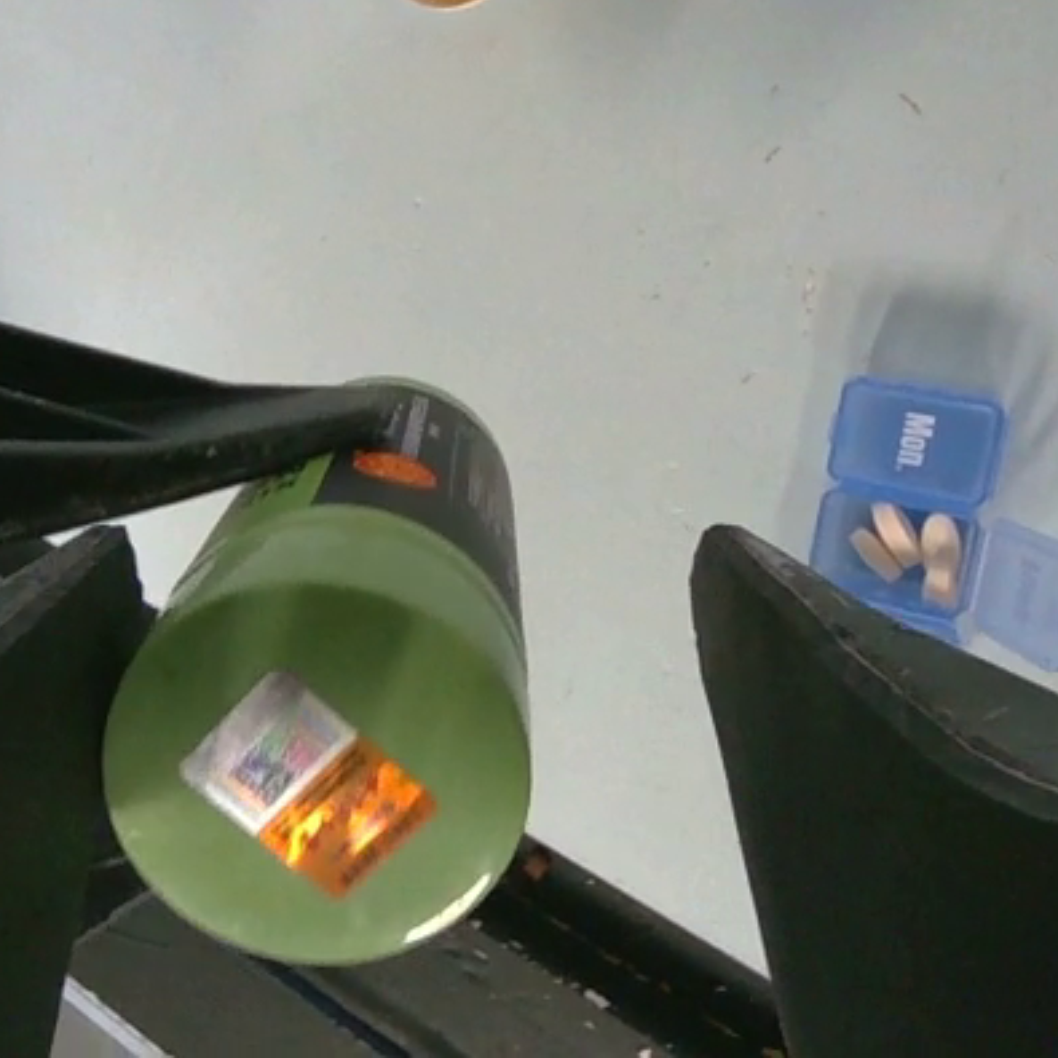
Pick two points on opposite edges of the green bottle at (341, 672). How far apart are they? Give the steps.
Real size ≈ 4.3 cm
Opposite edges: (127, 672), (523, 672)
Apparent size = 523 - 127 = 396 px
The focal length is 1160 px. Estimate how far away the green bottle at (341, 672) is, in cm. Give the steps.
Depth = focal length · real size / apparent size = 1160 · 4.3 / 396 = 12.6 cm
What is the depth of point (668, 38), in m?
0.33
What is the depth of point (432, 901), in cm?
12.9
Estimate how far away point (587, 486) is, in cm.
35.1
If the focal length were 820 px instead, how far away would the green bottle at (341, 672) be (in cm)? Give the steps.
Depth = focal length · real size / apparent size = 820 · 4.3 / 396 = 8.9 cm
